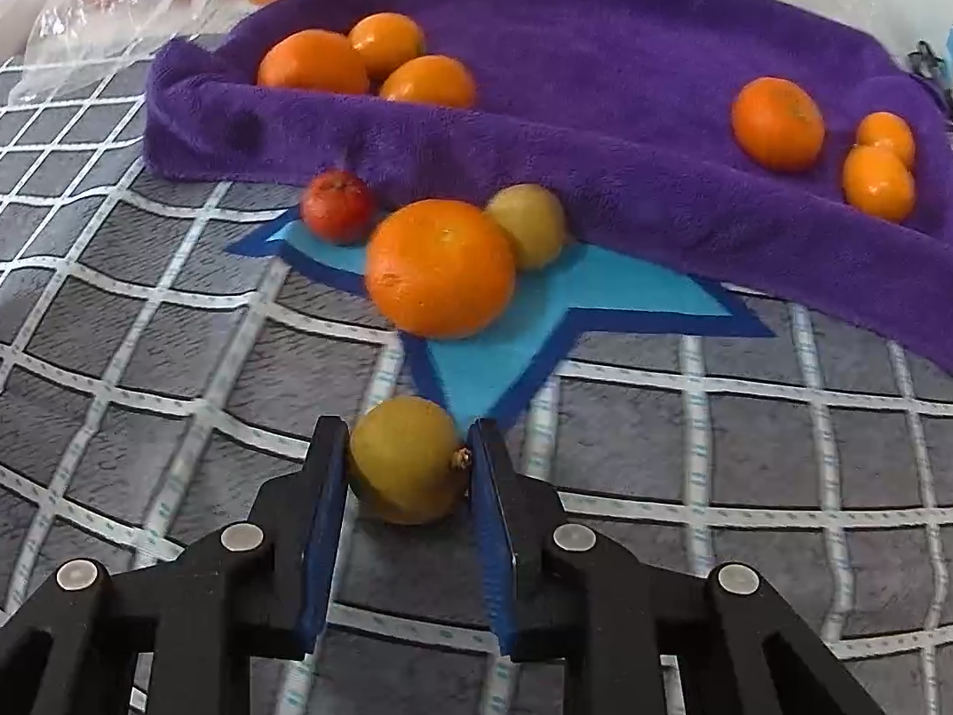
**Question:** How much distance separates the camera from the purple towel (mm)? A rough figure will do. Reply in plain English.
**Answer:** Somewhere near 238 millimetres.

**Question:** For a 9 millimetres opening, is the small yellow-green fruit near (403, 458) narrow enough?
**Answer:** No.

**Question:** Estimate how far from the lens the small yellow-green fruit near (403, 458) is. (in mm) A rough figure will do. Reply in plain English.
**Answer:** About 104 millimetres from the camera.

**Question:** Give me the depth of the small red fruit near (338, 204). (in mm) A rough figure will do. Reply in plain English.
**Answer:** I'd estimate 167 millimetres.

